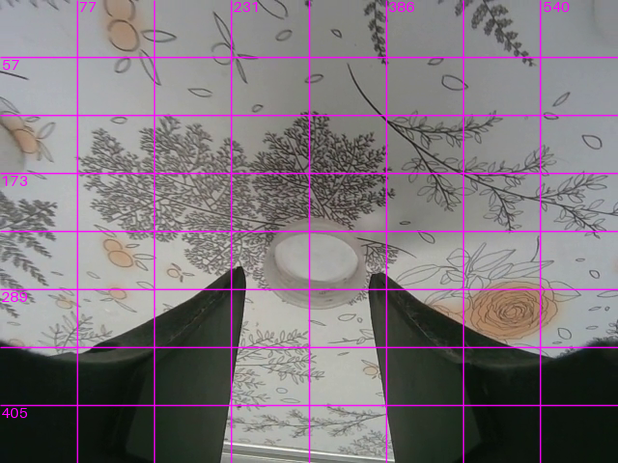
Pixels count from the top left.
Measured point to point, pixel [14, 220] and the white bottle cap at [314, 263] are 13 centimeters apart.
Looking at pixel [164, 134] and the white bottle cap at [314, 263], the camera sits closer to pixel [164, 134].
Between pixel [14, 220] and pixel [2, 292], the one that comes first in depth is pixel [14, 220].
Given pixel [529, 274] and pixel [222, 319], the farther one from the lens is pixel [529, 274].
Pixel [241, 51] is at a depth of 12 centimeters.
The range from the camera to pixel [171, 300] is 19 centimeters.
